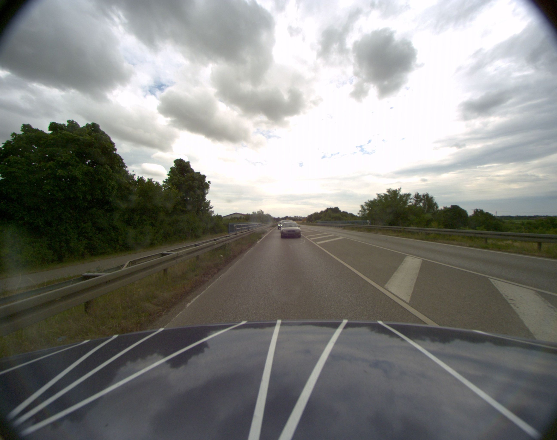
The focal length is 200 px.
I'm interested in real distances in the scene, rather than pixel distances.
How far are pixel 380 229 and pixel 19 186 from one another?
24327 millimetres

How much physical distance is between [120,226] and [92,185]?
8.46 ft

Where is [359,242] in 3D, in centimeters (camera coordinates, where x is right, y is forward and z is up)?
(552, 1348, -137)

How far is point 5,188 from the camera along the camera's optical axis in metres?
8.57

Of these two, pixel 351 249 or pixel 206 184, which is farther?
pixel 206 184

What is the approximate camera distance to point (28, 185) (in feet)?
28.7

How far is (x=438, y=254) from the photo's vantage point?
8536 mm

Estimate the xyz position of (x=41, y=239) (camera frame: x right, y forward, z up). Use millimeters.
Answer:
(-11611, 9534, -834)

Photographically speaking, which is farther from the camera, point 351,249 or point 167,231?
point 167,231

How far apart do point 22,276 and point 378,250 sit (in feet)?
48.9

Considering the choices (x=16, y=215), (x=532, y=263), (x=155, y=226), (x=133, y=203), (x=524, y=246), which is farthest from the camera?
(x=155, y=226)

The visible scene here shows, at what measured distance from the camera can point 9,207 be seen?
8355mm

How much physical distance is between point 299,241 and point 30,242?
14.2m

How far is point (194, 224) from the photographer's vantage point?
56.1ft

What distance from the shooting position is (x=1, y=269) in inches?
300

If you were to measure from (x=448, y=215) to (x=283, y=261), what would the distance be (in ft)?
268

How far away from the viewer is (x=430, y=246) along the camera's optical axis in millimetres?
10542

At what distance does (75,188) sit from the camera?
936cm

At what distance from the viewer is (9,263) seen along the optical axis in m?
7.88

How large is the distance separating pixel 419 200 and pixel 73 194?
31002 mm

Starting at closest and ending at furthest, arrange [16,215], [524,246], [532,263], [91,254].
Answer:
[532,263]
[524,246]
[16,215]
[91,254]

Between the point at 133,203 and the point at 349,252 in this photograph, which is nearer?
the point at 349,252

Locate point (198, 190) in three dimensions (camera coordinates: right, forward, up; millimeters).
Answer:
(-7472, 18000, 2887)
